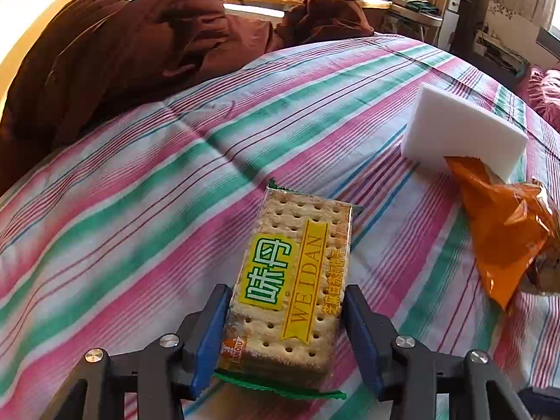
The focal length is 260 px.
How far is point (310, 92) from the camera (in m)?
0.233
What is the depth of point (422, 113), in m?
0.153
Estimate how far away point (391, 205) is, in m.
0.156
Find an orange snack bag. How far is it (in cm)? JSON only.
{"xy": [497, 207], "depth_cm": 11.0}
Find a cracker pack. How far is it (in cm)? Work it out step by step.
Pixel: (286, 306)
Edge pixels: (235, 284), (341, 302)
Apparent size = √((341 − 235)² + (302 − 284)²) = 108 px
True size ≈ 4.5 cm
Distance from the camera = focal length × true size ÷ apparent size = 260 × 4.5 ÷ 108 = 10.8 cm
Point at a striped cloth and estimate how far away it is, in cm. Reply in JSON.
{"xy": [116, 238], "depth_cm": 13.5}
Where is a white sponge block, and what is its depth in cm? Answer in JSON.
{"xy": [445, 126], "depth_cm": 15.1}
